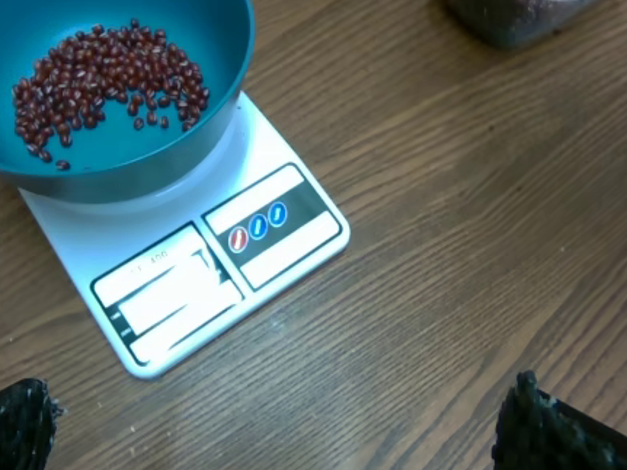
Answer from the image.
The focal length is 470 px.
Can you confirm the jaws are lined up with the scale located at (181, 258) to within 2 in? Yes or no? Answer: No.
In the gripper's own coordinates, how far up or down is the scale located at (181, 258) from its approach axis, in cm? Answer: Move the gripper 5.6 cm down.
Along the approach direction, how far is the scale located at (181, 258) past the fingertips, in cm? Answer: 16.7 cm from the fingertips.
